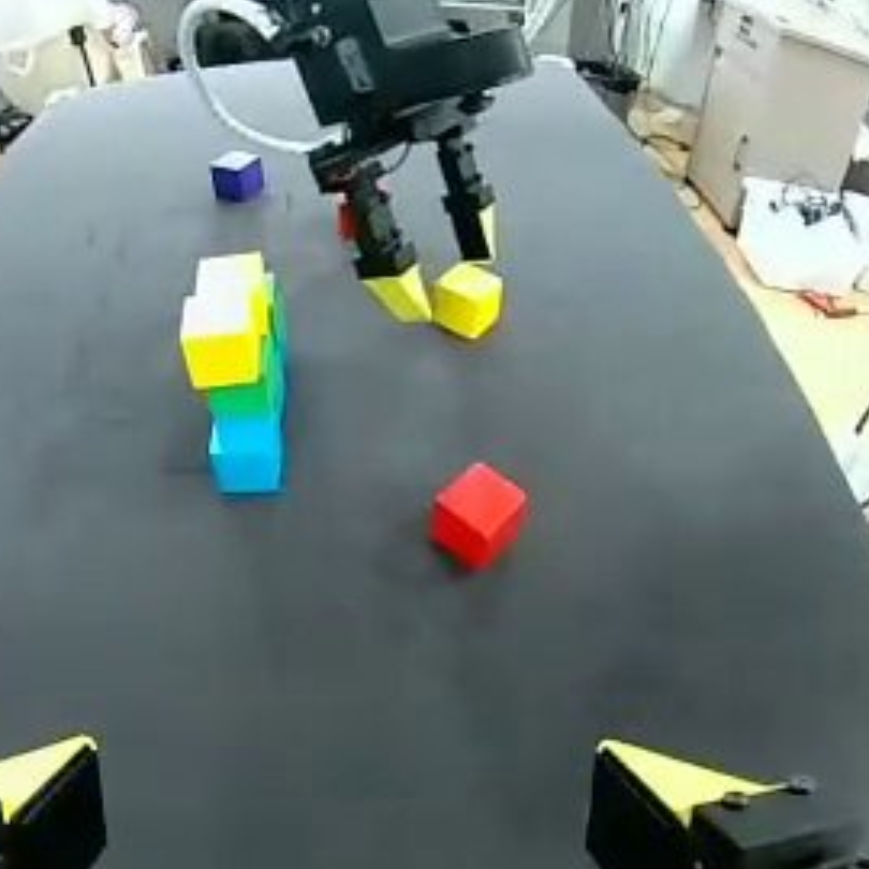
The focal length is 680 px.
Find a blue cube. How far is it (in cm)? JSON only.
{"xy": [236, 175], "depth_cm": 49.1}
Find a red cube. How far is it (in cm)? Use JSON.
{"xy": [481, 513], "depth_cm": 29.1}
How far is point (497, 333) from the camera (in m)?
0.40
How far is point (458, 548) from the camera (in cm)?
30.5
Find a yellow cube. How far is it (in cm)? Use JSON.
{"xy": [223, 345], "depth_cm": 28.1}
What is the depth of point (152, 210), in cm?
51.5
